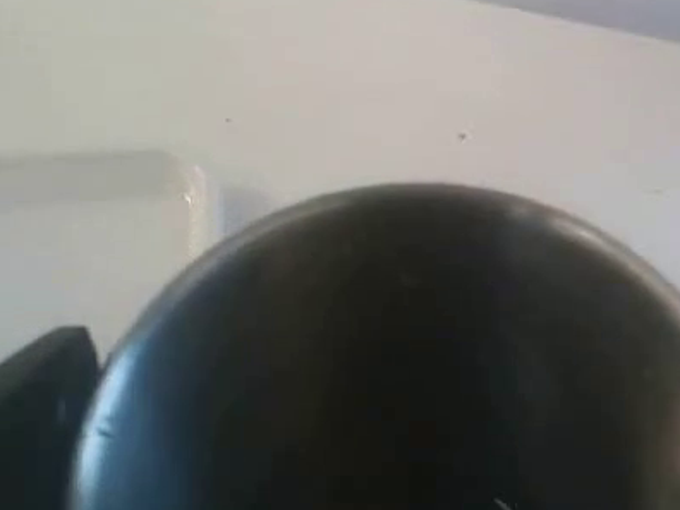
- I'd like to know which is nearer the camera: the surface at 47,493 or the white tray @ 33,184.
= surface at 47,493
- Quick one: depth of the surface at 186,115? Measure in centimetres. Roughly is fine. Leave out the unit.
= 35
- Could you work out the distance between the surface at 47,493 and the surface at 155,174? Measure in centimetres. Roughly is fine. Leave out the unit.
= 22
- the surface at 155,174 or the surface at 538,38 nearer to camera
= surface at 155,174
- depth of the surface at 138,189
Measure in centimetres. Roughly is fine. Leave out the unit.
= 32
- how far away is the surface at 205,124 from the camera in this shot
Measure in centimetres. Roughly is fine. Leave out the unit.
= 35
